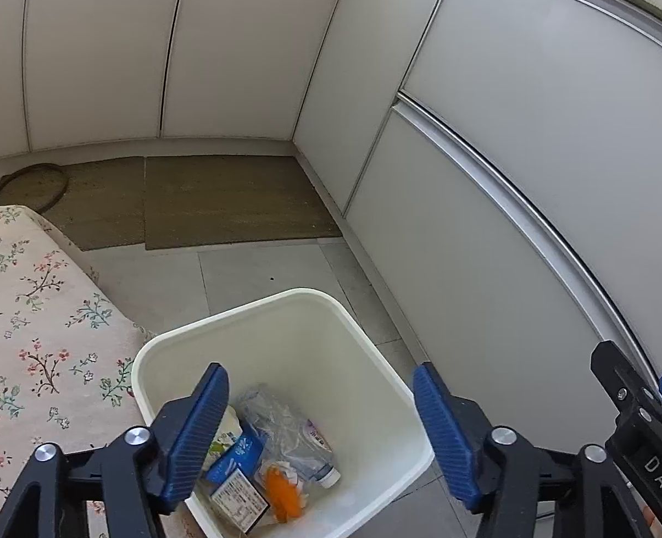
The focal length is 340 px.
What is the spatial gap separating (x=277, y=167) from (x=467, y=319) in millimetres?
765

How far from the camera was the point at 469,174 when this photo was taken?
468 millimetres

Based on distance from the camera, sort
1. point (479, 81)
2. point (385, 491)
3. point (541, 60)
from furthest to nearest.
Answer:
point (479, 81) → point (541, 60) → point (385, 491)

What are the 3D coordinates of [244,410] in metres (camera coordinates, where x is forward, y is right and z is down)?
(0.464, -0.129, 0.210)

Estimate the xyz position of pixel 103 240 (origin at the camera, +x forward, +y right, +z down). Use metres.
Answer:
(0.634, -0.507, -0.070)

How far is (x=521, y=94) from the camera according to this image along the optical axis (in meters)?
0.367

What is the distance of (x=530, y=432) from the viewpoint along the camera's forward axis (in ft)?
1.263

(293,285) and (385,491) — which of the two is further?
(293,285)

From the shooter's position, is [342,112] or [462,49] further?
[342,112]

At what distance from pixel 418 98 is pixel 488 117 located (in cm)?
15.9

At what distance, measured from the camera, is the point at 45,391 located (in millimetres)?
194

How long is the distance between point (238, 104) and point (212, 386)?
3.066 ft

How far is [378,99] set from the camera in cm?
63.7

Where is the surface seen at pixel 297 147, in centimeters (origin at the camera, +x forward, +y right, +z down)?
(99.4, -10.1, -37.5)

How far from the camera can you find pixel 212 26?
647mm

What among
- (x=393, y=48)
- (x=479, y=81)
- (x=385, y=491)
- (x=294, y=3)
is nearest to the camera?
(x=385, y=491)

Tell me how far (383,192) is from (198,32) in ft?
1.997

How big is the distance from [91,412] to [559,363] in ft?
1.680

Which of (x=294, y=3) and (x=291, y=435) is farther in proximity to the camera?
(x=294, y=3)

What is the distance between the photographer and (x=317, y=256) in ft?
2.682

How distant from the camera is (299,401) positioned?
46.9 cm

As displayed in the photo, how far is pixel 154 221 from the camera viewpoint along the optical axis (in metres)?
0.721

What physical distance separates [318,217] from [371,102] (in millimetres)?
359
